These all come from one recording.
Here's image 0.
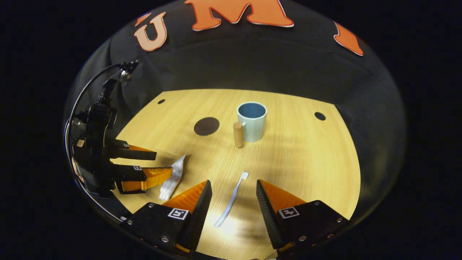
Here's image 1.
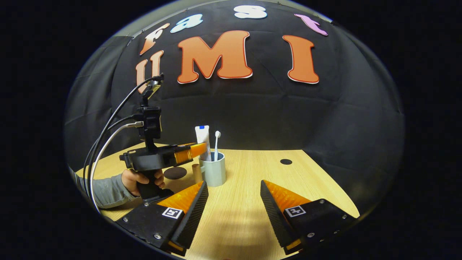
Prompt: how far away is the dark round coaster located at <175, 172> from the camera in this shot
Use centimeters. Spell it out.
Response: Thirty-eight centimetres

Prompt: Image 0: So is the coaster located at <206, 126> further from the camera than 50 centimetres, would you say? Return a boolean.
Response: False

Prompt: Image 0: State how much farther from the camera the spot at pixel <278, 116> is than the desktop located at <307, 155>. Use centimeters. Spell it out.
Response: Twelve centimetres

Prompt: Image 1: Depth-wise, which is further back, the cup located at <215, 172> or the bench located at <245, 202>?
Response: The cup

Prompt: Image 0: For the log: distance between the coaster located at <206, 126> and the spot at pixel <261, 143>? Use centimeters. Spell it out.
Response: Nineteen centimetres

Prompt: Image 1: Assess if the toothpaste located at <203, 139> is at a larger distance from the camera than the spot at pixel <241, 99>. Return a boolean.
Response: False

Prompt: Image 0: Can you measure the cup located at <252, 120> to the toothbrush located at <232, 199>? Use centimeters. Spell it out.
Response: Twenty centimetres

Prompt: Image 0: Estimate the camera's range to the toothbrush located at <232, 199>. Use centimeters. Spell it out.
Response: Twenty-one centimetres

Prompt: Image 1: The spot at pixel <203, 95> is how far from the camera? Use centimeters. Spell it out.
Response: Fifty-two centimetres

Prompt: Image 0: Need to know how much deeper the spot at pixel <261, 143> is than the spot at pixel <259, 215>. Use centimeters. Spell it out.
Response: Thirteen centimetres

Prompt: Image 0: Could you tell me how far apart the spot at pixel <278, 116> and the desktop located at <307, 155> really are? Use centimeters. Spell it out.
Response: Eighteen centimetres

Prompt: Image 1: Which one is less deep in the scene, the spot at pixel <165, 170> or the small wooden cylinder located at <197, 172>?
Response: The small wooden cylinder located at <197, 172>

